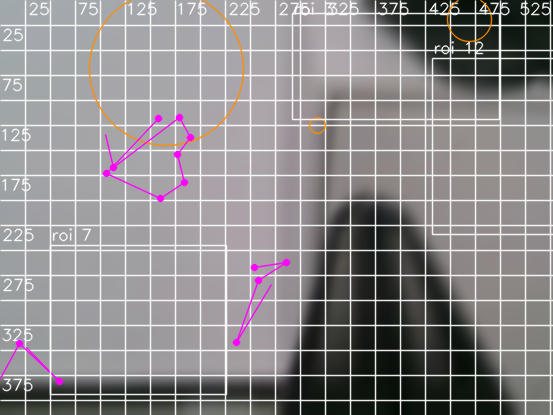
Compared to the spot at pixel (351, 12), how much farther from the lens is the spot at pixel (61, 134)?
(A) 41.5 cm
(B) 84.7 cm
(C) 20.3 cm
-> (C)
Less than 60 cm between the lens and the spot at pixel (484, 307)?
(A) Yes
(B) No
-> (A)
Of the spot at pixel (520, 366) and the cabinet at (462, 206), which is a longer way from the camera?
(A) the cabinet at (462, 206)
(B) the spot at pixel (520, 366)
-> (B)
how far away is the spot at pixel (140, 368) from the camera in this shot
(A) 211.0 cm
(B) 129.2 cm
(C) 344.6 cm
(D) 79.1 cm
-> (D)
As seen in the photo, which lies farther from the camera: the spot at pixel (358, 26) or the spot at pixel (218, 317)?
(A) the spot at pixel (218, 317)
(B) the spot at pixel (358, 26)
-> (A)
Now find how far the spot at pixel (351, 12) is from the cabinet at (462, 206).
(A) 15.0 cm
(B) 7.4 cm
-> (A)
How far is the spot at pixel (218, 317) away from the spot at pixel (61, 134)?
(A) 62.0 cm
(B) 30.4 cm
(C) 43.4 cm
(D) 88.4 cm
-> (B)
